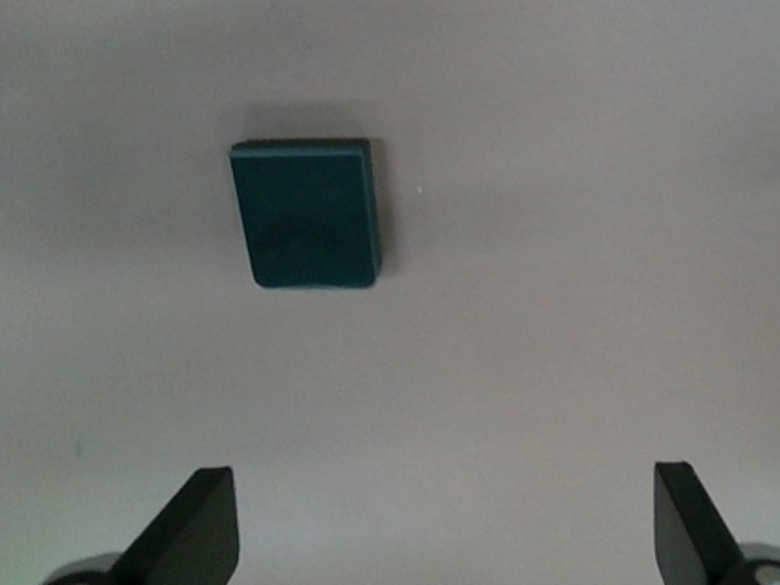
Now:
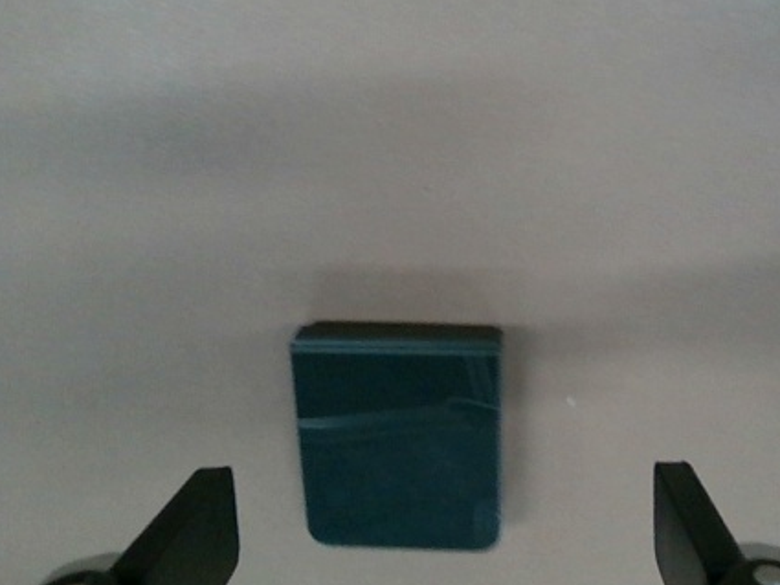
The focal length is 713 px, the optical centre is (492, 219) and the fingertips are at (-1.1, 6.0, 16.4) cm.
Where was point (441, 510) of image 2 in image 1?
[338, 260]
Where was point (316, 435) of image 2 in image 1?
[252, 213]
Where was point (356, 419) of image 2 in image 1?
[280, 201]
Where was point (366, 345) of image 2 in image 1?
[277, 151]
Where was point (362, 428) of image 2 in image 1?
[285, 207]
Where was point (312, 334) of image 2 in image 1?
[245, 147]
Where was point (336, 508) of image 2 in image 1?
[270, 262]
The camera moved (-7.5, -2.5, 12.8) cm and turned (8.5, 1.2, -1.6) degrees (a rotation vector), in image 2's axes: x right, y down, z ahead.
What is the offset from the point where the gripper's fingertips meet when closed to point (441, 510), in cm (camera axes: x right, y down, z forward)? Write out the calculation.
Same point in image 1: (338, 260)
Lens distortion: small
Corrected for the turn = (338, 260) rotated by (-8.5, -1.2, 1.6) degrees = (316, 364)
Parallax in y = 364 - 510 = -146 px
Pixels from centre = 364 - 219 = 145 px
Depth = (focal length × move down - pixels from centre × move ahead) / parallax = (713 × (-2.5) - 145 × 12.8) / (-146) = (-1782.5 - 1856) / (-146) = -3638.5 / (-146) = 24.9 cm
Right of the camera = (x - centre x) × depth / focal length = (441 - 492) × 24.9 / 713 = -1.8 cm
Down from the camera = (y - centre y) × depth / focal length = (510 - 219) × 24.9 / 713 = 10.2 cm
Offset = (right, down, depth) - fingertips = (-1.8, 10.2, 24.9) - (-1.1, 6.0, 16.4) = (-0.7, 4.2, 8.5) cm
Would the fingertips close on that exact spot? no
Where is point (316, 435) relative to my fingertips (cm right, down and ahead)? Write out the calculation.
Same point in image 1: (252, 213)
Lens distortion: small
Corrected for the turn = (252, 213) rotated by (-8.5, -1.2, 1.6) degrees = (232, 313)
Parallax in y = 313 - 435 = -122 px
Pixels from centre = 313 - 219 = 94 px
Depth = (focal length × move down - pixels from centre × move ahead) / parallax = (713 × (-2.5) - 94 × 12.8) / (-122) = (-1782.5 - 1203.2) / (-122) = -2985.7 / (-122) = 24.5 cm
Right of the camera = (x - centre x) × depth / focal length = (316 - 492) × 24.5 / 713 = -6.0 cm
Down from the camera = (y - centre y) × depth / focal length = (435 - 219) × 24.5 / 713 = 7.4 cm
Offset = (right, down, depth) - fingertips = (-6.0, 7.4, 24.5) - (-1.1, 6.0, 16.4) = (-4.9, 1.4, 8.1) cm
Would the fingertips close on that exact spot? no
